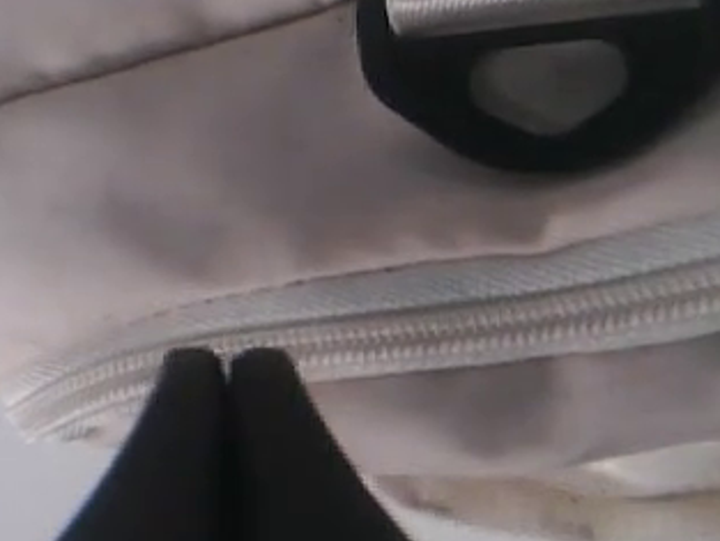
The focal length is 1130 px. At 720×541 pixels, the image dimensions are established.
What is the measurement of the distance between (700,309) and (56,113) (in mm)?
89

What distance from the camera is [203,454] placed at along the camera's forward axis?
94mm

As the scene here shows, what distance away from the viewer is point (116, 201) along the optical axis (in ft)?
0.504

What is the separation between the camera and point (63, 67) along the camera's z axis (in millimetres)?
160

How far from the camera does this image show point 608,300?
14.5 centimetres

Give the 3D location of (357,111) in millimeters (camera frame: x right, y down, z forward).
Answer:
(0, -21, 149)

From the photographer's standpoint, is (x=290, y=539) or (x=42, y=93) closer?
(x=290, y=539)

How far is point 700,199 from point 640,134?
1.0 cm

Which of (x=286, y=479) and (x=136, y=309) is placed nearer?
(x=286, y=479)

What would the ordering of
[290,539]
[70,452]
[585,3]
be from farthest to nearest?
[70,452]
[585,3]
[290,539]

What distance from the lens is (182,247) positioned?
151mm

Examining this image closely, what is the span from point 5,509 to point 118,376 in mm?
252

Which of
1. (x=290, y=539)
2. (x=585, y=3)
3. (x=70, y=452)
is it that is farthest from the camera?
(x=70, y=452)

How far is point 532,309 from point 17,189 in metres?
0.073

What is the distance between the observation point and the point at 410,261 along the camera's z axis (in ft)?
0.483

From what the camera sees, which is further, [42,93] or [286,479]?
[42,93]

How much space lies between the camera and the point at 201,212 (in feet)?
0.494

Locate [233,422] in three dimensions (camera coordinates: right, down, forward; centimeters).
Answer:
(-1.1, 1.3, 10.0)

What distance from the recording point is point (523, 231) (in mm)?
144

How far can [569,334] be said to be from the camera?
14.6 cm

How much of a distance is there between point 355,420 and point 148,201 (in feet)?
0.131

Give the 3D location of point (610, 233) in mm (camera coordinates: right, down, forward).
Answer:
(30, -5, 144)
